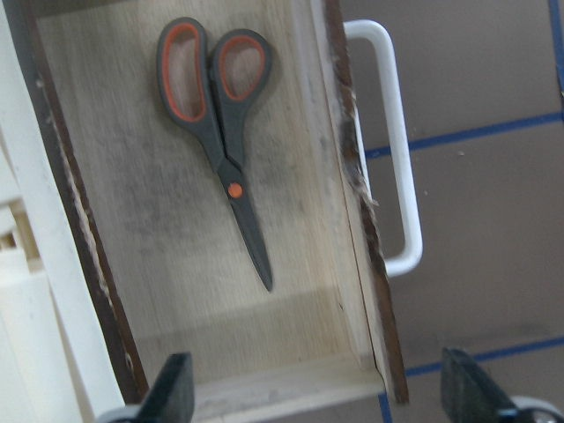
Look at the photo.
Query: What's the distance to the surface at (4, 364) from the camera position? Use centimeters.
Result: 15.5 cm.
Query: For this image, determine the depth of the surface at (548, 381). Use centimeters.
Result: 44.7 cm.
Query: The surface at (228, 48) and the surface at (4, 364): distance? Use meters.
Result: 0.223 m.
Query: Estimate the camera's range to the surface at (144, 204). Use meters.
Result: 0.292 m.
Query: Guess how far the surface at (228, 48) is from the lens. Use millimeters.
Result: 280 mm.
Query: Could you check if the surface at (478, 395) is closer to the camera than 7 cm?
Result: No.
